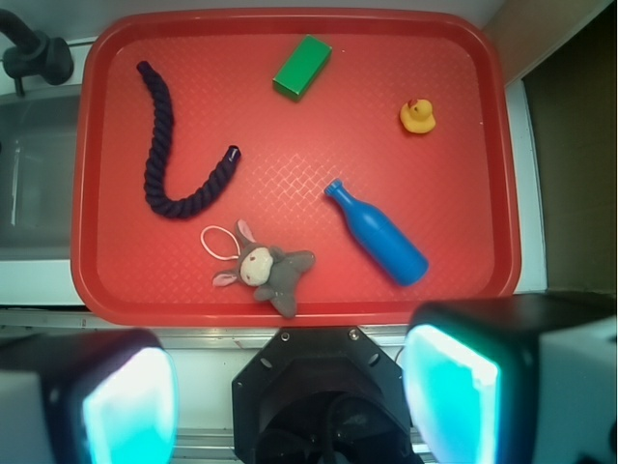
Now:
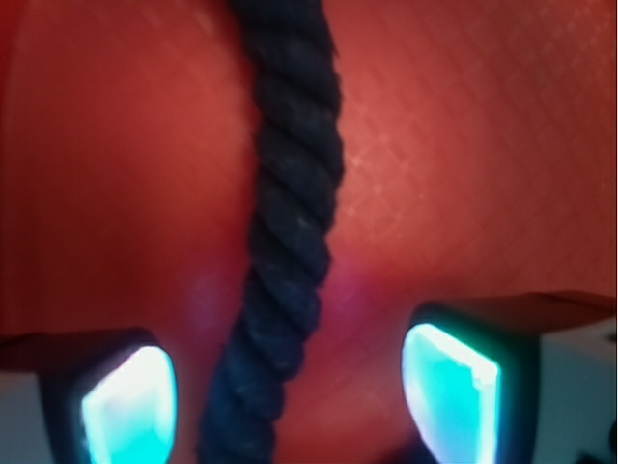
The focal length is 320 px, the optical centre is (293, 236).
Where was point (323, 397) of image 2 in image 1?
[178, 177]
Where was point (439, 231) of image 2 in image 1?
[206, 130]
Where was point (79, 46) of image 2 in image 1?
[119, 103]
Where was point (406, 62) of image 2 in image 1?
[192, 94]
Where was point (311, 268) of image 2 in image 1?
[164, 134]
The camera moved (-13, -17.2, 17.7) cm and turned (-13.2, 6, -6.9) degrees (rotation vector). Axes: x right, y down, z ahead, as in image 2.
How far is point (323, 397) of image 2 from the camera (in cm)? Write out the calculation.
Same point in image 1: (178, 177)
Lens distortion: small
Corrected for the turn = (178, 177) rotated by (13.2, -6, 6.9) degrees = (141, 73)
Disparity in y = 73 - 397 = -324 px
Pixels from centre = 73 - 236 = -163 px
Depth = (focal length * move down - pixels from centre * move ahead) / disparity = (320 * (-17.2) - (-163) * 17.7) / (-324) = (-5504 - (-2885.1)) / (-324) = -2618.9 / (-324) = 8.1 cm
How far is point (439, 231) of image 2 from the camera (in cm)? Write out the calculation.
Same point in image 1: (206, 130)
Lens distortion: small
Corrected for the turn = (206, 130) rotated by (13.2, -6, 6.9) degrees = (176, 20)
Disparity in x = 176 - 439 = -263 px
Pixels from centre = 176 - 293 = -117 px
Depth = (focal length * move right - pixels from centre * move ahead) / disparity = (320 * (-13) - (-117) * 17.7) / (-263) = (-4160 - (-2070.9)) / (-263) = -2089.1 / (-263) = 7.9 cm
